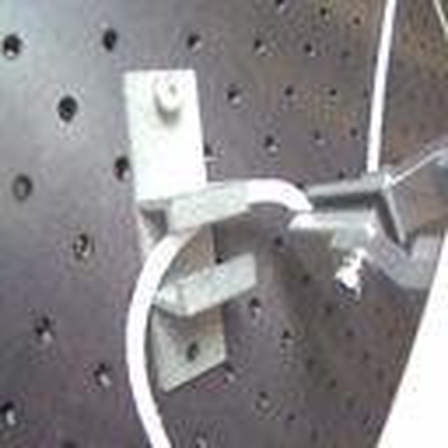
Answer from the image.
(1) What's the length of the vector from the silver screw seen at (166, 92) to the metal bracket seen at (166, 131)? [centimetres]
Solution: 1 cm
